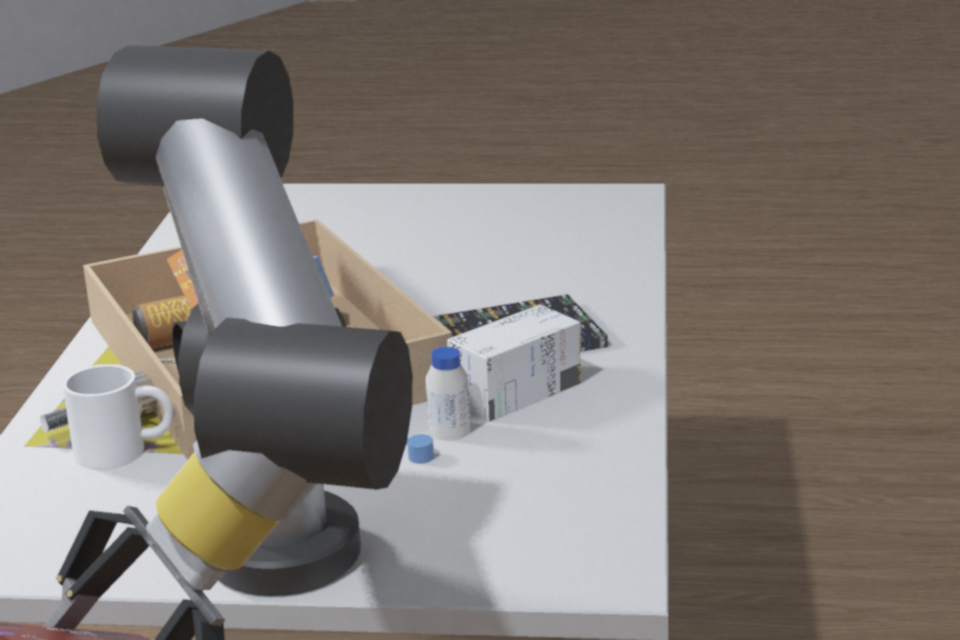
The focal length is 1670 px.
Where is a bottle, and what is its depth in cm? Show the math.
Position in the image: (447, 395)
Edge pixels: (445, 347), (449, 440)
Size in pixels = √((449 - 445)² + (440 - 347)²) = 93 px
Physical size ≈ 9.7 cm
Distance from the camera = focal length × physical size / size in pixels = 1670 × 9.7 / 93 = 174.2 cm
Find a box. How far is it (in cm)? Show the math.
Position in the image: (519, 360)
Edge pixels: (506, 318), (537, 400)
Size in pixels = √((537 - 506)² + (400 - 318)²) = 88 px
Physical size ≈ 9.5 cm
Distance from the camera = focal length × physical size / size in pixels = 1670 × 9.5 / 88 = 180.3 cm
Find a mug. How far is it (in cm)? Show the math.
Position in the image: (109, 415)
Edge pixels: (113, 365), (128, 462)
Size in pixels = √((128 - 113)² + (462 - 365)²) = 98 px
Physical size ≈ 10.3 cm
Distance from the camera = focal length × physical size / size in pixels = 1670 × 10.3 / 98 = 175.5 cm
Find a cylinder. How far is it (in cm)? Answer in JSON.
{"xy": [420, 449], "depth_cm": 167.0}
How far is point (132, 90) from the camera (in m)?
1.234
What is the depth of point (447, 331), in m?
1.787
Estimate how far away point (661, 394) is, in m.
1.798
